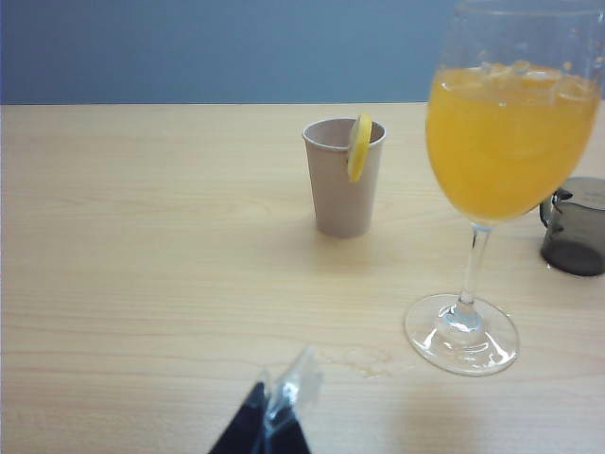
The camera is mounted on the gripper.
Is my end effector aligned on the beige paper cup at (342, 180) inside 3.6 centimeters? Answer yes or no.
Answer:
no
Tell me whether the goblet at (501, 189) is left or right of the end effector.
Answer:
right
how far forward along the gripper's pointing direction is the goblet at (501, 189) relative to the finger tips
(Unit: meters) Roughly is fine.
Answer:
0.12 meters
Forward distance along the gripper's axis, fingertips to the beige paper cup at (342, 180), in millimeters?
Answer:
265 millimeters
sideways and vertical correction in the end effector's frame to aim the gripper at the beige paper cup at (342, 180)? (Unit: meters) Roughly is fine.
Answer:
right: 0.03 meters / down: 0.06 meters
